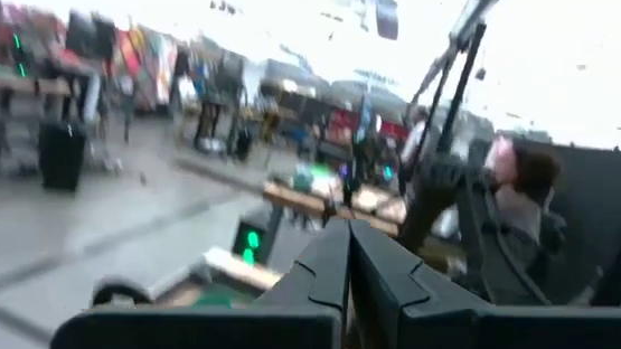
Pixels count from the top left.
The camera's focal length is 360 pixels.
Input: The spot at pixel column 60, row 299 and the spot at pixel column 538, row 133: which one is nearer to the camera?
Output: Comparing the spot at pixel column 60, row 299 and the spot at pixel column 538, row 133, the smaller distance from the camera belongs to the spot at pixel column 60, row 299.
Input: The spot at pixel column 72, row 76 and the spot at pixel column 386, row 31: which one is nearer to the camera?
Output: Comparing the spot at pixel column 72, row 76 and the spot at pixel column 386, row 31, the smaller distance from the camera belongs to the spot at pixel column 72, row 76.
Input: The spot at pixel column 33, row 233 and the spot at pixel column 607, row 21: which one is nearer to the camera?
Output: Comparing the spot at pixel column 33, row 233 and the spot at pixel column 607, row 21, the smaller distance from the camera belongs to the spot at pixel column 33, row 233.
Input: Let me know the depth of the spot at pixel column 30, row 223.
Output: The depth of the spot at pixel column 30, row 223 is 2.57 meters.
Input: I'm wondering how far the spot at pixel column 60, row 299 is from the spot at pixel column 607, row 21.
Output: The distance separating the spot at pixel column 607, row 21 and the spot at pixel column 60, row 299 is roughly 5.07 meters.
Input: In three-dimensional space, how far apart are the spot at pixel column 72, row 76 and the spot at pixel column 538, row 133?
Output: The direct distance between the spot at pixel column 72, row 76 and the spot at pixel column 538, row 133 works out to 5.13 meters.
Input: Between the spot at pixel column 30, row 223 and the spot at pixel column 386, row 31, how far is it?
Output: The vector from the spot at pixel column 386, row 31 to the spot at pixel column 30, row 223 has a length of 4.43 meters.
